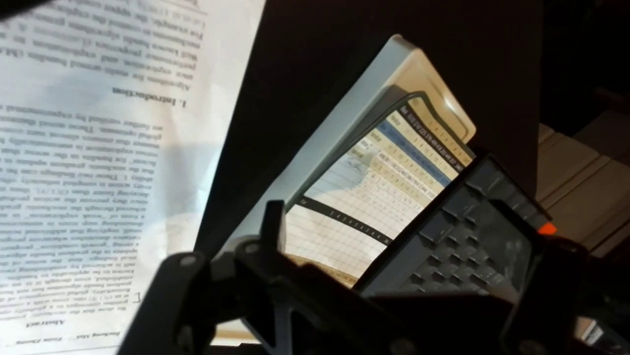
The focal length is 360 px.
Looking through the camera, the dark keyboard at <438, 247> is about 26.6 cm away.
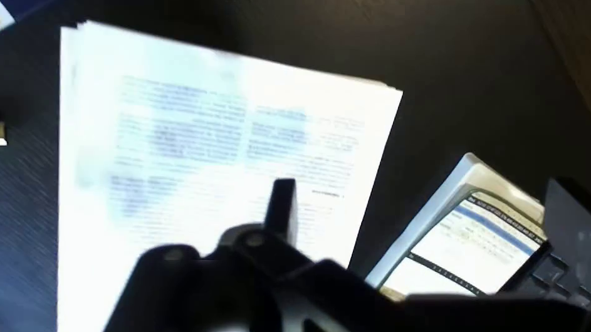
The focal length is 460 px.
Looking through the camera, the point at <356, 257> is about 38.9 cm away.
